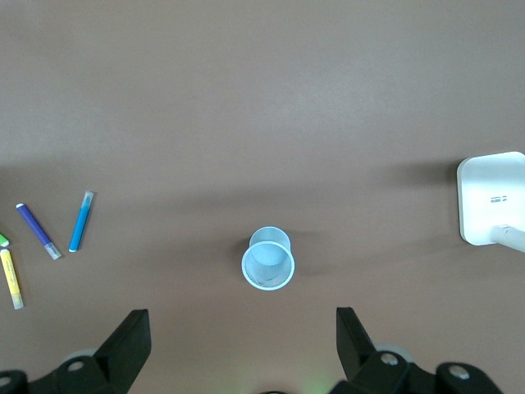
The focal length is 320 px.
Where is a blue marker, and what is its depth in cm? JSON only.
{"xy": [88, 197], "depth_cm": 63.5}
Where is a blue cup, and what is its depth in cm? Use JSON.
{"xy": [268, 264], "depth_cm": 62.9}
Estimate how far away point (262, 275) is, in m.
0.594
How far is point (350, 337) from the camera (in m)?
0.123
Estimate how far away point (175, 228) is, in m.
0.640
